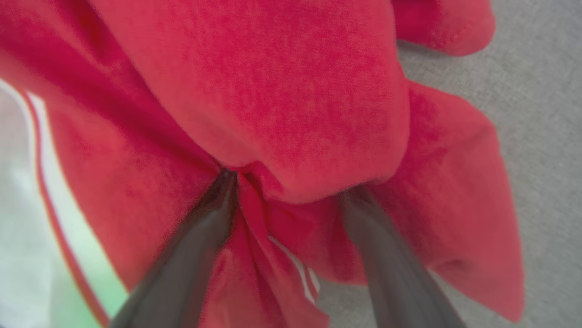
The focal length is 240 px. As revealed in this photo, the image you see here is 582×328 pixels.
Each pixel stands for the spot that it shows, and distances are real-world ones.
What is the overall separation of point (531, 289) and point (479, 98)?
0.276 feet

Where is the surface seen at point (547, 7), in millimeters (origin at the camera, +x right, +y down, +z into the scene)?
(104, -63, 86)

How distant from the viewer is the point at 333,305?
10.5 centimetres

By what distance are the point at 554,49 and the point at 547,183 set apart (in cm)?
5.2

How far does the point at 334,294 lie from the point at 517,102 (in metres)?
0.107

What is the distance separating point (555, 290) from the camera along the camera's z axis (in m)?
0.095

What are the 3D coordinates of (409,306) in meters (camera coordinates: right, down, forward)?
(0.027, 0.033, 0.055)

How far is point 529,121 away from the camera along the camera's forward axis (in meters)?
0.087

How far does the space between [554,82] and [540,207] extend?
0.050m

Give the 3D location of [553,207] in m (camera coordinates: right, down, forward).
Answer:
(0.106, 0.018, 0.091)

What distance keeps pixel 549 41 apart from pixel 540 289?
0.102 m

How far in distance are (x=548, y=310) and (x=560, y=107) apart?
0.087 m

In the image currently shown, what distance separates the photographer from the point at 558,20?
0.268ft

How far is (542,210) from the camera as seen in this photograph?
0.091 meters

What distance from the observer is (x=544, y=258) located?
0.308ft

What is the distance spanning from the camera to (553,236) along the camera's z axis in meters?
0.092

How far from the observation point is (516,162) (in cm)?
9.0

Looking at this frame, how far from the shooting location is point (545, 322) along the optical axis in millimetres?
98
